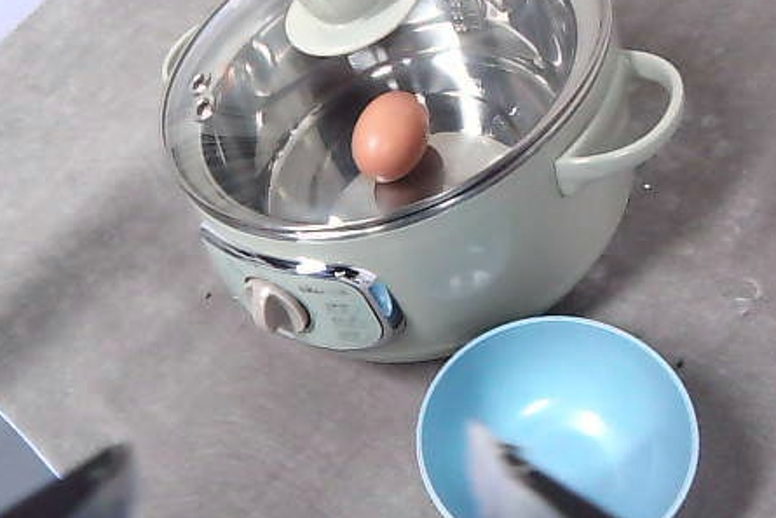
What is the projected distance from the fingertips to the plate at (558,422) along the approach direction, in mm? 235 mm
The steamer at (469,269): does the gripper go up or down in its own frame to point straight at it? down
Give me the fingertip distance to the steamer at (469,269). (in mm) 254 mm
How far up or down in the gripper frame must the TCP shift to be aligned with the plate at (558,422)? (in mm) down 126 mm
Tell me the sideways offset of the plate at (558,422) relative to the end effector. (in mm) right 126 mm
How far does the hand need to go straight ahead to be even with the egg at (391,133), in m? 0.339 m
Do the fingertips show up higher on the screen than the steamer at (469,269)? no
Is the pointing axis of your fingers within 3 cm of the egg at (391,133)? no
